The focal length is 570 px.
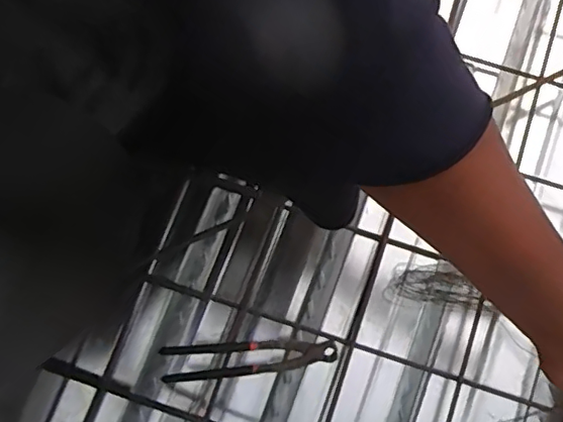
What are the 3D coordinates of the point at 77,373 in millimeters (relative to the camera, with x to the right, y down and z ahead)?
(-274, 220, 801)

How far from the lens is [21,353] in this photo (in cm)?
81.1

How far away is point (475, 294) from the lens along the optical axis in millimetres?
783

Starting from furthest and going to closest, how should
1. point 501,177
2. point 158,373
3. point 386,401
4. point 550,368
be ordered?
point 158,373 → point 386,401 → point 550,368 → point 501,177

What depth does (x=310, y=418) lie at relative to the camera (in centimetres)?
77.7

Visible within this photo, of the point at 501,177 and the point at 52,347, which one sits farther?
the point at 52,347

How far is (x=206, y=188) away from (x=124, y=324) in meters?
0.224

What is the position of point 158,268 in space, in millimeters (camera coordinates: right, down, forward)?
(-169, 79, 807)

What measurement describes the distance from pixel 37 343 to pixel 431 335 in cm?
54.9

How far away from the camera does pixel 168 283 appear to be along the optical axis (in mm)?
815

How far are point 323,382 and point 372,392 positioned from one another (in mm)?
68

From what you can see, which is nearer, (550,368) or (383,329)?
(550,368)

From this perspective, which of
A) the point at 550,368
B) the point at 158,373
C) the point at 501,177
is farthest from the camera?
the point at 158,373

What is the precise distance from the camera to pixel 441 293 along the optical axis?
0.776m

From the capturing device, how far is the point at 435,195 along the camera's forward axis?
332 mm

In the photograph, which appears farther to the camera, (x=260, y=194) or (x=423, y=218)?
(x=260, y=194)

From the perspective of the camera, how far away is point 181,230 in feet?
2.777

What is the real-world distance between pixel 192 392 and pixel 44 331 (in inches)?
9.21

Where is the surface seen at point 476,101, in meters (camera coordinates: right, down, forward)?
(0.115, -0.065, 0.326)

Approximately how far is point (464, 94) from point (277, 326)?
0.617 metres

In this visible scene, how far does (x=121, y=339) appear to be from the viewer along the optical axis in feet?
2.694

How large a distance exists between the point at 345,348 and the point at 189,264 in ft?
0.848

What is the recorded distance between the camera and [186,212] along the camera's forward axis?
0.853 metres
